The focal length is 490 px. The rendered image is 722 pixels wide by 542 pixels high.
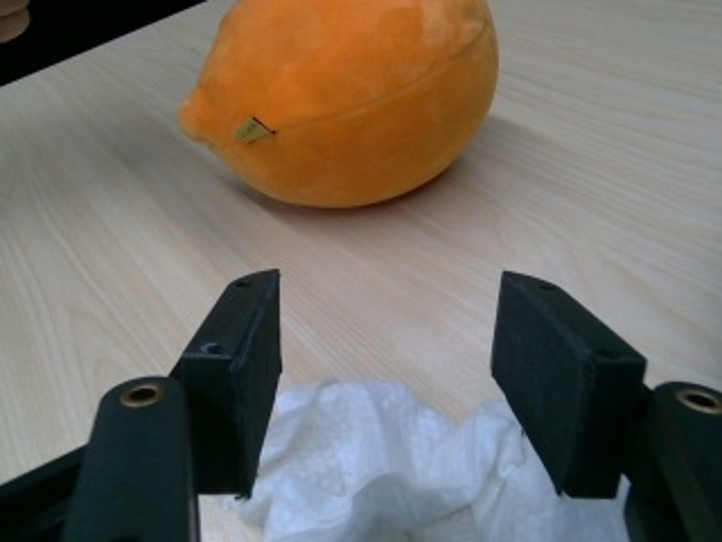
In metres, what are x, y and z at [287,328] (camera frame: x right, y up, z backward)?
(-0.031, -0.024, -0.208)

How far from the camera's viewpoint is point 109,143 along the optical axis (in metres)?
0.344

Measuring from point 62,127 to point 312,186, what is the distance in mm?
272

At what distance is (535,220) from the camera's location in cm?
23.2

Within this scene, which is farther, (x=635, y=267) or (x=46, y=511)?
(x=635, y=267)

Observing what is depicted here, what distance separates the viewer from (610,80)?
1.010 feet

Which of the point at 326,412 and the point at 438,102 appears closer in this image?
the point at 326,412

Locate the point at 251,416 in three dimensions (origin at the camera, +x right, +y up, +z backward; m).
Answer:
(-0.017, -0.023, -0.077)

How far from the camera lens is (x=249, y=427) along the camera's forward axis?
76 mm

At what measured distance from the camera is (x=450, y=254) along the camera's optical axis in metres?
0.225

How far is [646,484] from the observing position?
6.6 centimetres

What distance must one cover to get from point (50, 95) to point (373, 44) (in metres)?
0.373

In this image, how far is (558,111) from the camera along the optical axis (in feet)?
0.956

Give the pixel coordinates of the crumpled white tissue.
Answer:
(371, 468)

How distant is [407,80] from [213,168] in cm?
15.6

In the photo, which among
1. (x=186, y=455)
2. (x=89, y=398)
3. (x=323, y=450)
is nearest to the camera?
(x=186, y=455)

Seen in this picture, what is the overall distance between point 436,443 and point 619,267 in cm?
11.4

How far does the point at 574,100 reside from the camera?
29.8 centimetres
